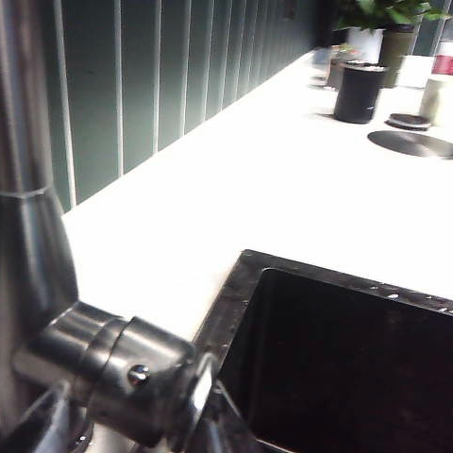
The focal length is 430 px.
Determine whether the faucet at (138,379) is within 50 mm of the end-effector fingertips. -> no
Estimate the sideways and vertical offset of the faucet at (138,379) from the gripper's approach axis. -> left 7 mm, then down 45 mm
